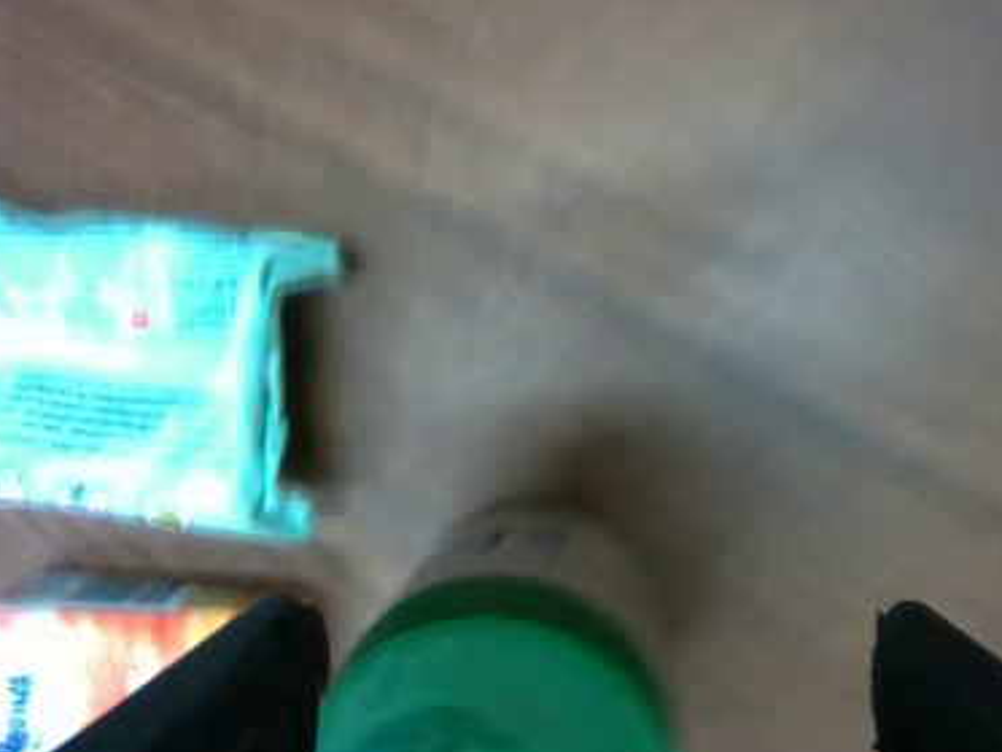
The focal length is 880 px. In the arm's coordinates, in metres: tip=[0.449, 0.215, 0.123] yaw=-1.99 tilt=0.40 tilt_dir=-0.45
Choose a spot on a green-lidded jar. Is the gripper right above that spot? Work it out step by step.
Green-lidded jar: pixel (496, 704)
Going straight down, the gripper lands at: (611, 443)
Error right in the image ≈ -0.016 m
Error up in the image ≈ -0.021 m
Image right, in the arm's axes = (cos(yaw), sin(yaw)) = (cos(-1.99), sin(-1.99)) = (-0.407, -0.913)
Image up, in the arm's axes = (-sin(yaw), cos(yaw)) = (0.913, -0.407)
Move = error right × image right + error up × image up = -0.016 × (-0.407, -0.913) + (-0.021) × (0.913, -0.407) = (-0.013, 0.023) m
Goal = tip + move = (0.449, 0.215) + (-0.013, 0.023) = (0.436, 0.238) m
Length of the move = √((-0.013)² + 0.023²) = 0.026 m
Lined up (within 0.02 m)? 0.026 ≥ 0.02, so no
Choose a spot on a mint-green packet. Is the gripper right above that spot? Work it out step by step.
Mint-green packet: pixel (71, 359)
Going straight down, the gripper lands at: (611, 443)
Error right in the image ≈ -0.126 m
Error up in the image ≈ 0.023 m
Image right, in the arm's axes = (cos(yaw), sin(yaw)) = (cos(-1.99), sin(-1.99)) = (-0.407, -0.913)
Image up, in the arm's axes = (-sin(yaw), cos(yaw)) = (0.913, -0.407)
Move = error right × image right + error up × image up = -0.126 × (-0.407, -0.913) + 0.023 × (0.913, -0.407) = (0.072, 0.106) m
Goal = tip + move = (0.449, 0.215) + (0.072, 0.106) = (0.521, 0.321) m
Length of the move = √(0.072² + 0.106²) = 0.128 m
Lined up (within 0.02 m)? 0.128 ≥ 0.02, so no
